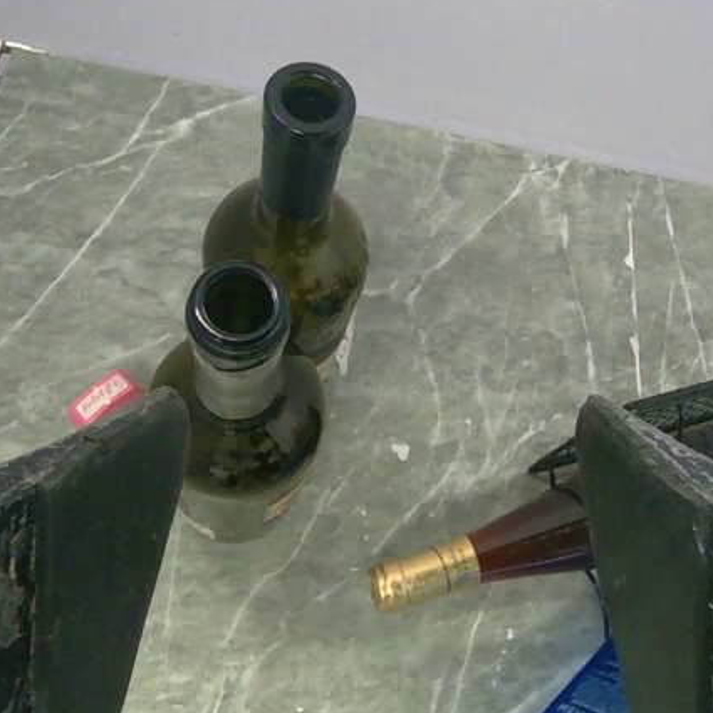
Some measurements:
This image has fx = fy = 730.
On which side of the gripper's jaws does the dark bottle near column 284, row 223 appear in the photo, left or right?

left

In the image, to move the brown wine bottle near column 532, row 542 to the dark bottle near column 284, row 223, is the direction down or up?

up

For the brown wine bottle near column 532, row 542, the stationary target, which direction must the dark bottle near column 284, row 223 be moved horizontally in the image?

right

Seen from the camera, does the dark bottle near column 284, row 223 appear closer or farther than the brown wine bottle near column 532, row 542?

closer

